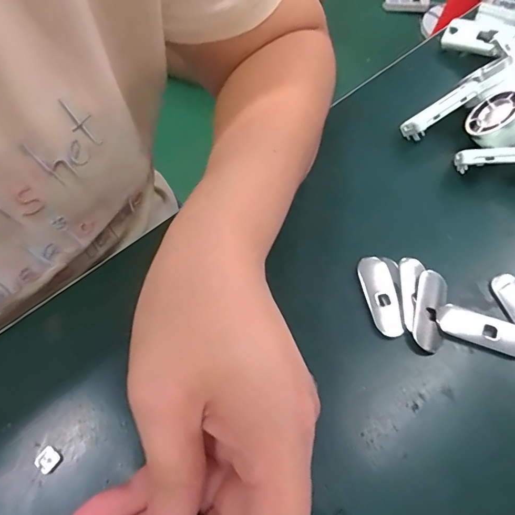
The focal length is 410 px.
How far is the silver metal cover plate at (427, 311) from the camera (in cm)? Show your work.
Opposite edges: (433, 271), (424, 351)
True size ~ 4.7 cm
Size in pixels = sqrt((433 - 424)**2 + (351 - 271)**2) = 81 px
Distance = focal length * true size / size in pixels = 410 * 4.7 / 81 = 23.8 cm
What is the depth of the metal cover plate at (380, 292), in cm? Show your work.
Opposite edges: (368, 257), (395, 338)
True size ~ 5.1 cm
Size in pixels = sqrt((395 - 368)**2 + (338 - 257)**2) = 85 px
Distance = focal length * true size / size in pixels = 410 * 5.1 / 85 = 24.6 cm
